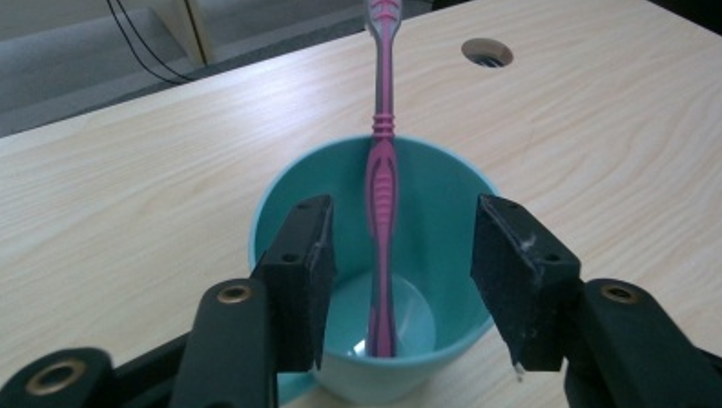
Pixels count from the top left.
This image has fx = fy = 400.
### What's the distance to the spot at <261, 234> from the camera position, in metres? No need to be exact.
Around 0.13 metres

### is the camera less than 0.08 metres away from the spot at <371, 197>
No

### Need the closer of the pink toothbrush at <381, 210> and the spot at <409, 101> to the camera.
The pink toothbrush at <381, 210>

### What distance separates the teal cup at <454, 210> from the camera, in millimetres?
Around 162 millimetres

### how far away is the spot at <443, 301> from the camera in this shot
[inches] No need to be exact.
Around 8 inches

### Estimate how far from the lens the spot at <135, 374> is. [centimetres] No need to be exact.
Around 6 centimetres

